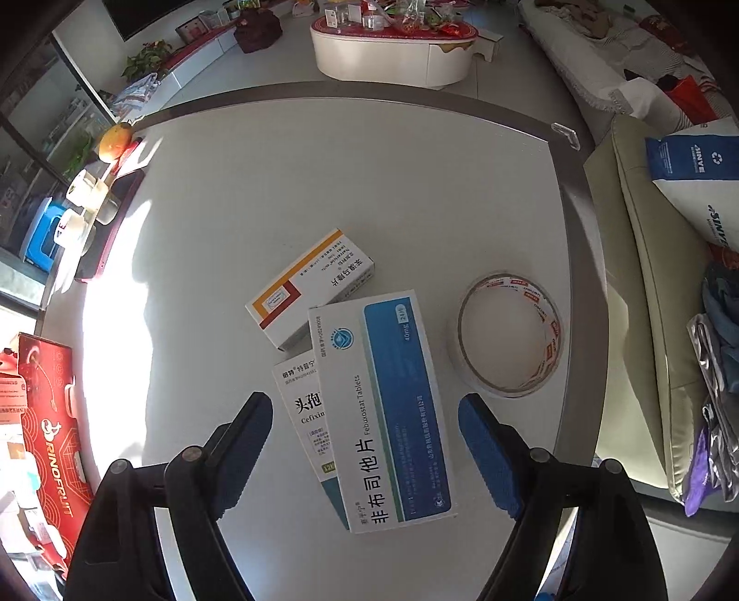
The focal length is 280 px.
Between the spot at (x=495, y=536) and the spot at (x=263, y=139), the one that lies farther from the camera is the spot at (x=263, y=139).
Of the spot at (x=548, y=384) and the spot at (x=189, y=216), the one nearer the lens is the spot at (x=548, y=384).
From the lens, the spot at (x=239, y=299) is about 17.8 centimeters away.
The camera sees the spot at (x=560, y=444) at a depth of 15.7 centimeters.
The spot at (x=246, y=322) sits 17.3 centimeters from the camera.
